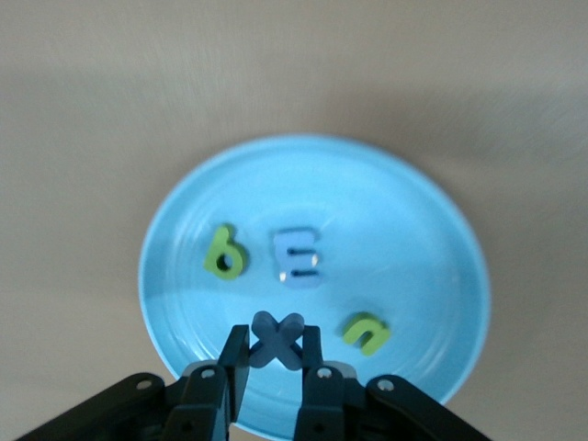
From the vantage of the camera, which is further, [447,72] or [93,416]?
[447,72]

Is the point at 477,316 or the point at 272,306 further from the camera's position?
the point at 272,306

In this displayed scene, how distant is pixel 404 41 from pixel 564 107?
0.088m

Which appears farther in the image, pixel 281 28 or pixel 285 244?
pixel 285 244

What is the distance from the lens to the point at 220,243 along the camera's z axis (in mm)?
214

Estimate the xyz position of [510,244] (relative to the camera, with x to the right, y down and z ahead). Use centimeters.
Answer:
(12.3, 1.2, 20.4)

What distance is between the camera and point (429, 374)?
21.7 centimetres

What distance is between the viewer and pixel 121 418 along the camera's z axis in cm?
9.7

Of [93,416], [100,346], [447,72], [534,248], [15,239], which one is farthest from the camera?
[100,346]

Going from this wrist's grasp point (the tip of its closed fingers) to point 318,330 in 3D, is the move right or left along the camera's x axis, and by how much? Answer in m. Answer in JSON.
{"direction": "right", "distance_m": 0.020}

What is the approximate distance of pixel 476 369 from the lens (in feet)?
0.762

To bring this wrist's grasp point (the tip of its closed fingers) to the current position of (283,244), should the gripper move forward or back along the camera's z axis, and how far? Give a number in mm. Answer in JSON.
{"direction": "forward", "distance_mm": 48}

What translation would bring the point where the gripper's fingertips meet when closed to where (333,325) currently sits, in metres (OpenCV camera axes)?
(0.033, 0.002, 0.063)

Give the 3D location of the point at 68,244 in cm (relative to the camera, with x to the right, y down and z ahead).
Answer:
(-15.7, 1.4, 24.2)

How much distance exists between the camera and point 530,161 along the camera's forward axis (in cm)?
18.9

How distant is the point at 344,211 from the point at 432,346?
0.098 meters

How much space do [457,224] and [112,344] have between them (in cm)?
25.2

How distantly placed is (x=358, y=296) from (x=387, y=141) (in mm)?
94

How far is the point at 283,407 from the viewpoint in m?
0.243

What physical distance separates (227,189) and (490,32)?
15.8 centimetres

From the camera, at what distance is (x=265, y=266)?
0.222 meters

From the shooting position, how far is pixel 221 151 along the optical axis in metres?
0.209

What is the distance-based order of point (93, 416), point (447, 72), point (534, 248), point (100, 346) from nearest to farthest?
1. point (93, 416)
2. point (447, 72)
3. point (534, 248)
4. point (100, 346)

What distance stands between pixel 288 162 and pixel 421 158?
0.239 ft

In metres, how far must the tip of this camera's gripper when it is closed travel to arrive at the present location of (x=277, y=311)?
0.067

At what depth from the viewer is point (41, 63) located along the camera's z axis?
0.675 ft

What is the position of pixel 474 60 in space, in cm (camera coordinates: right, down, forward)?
(8.9, -8.3, 17.8)
